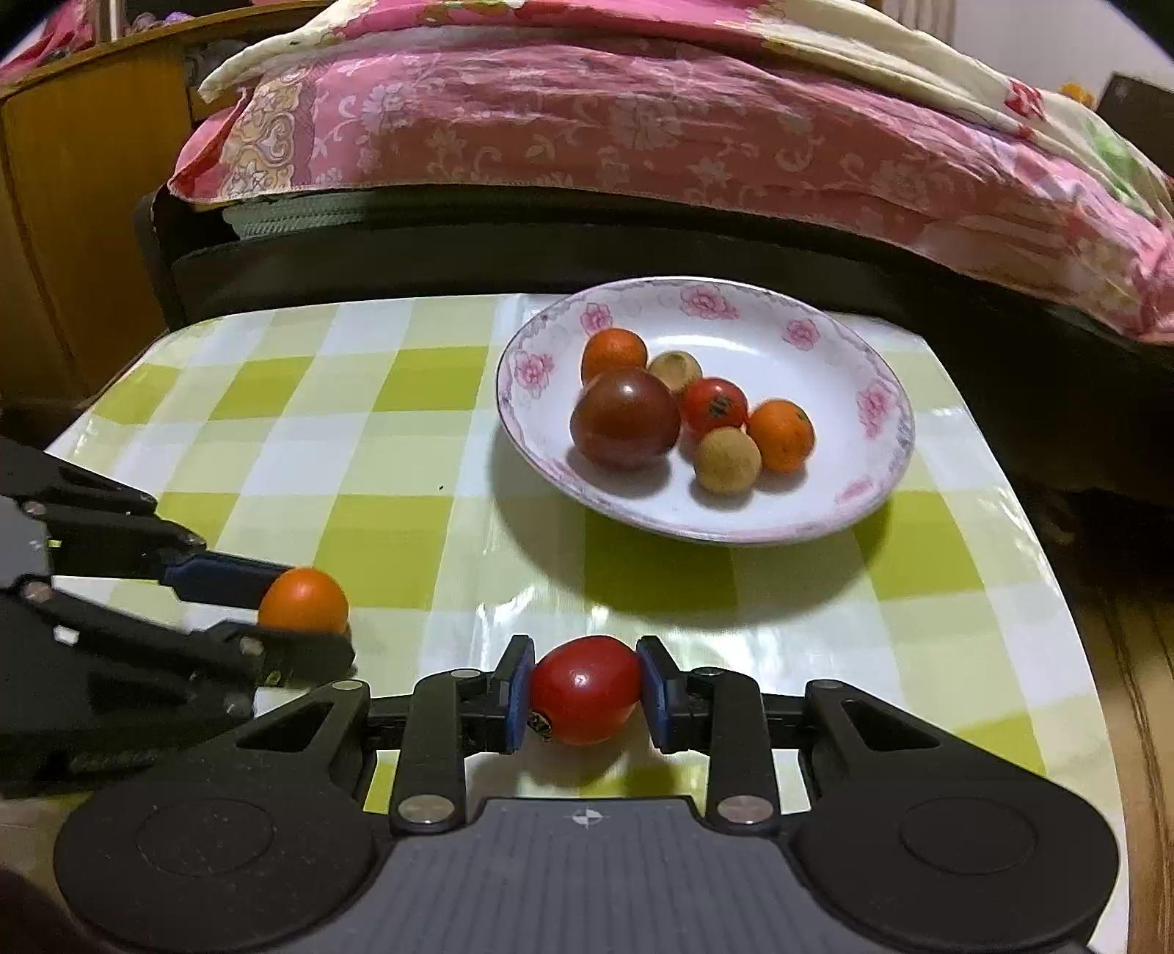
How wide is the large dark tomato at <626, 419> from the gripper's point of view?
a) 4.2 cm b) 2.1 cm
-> a)
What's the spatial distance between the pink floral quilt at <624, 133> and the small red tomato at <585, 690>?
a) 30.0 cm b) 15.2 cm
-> a)
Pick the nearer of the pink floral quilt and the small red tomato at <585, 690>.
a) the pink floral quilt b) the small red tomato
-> b)
